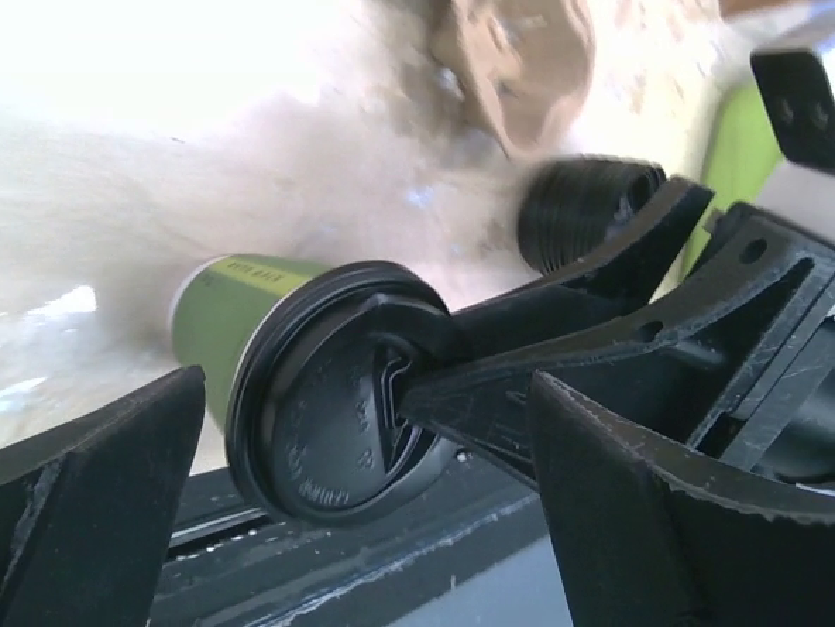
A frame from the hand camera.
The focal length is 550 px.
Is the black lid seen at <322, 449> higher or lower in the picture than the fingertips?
lower
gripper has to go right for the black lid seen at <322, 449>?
no
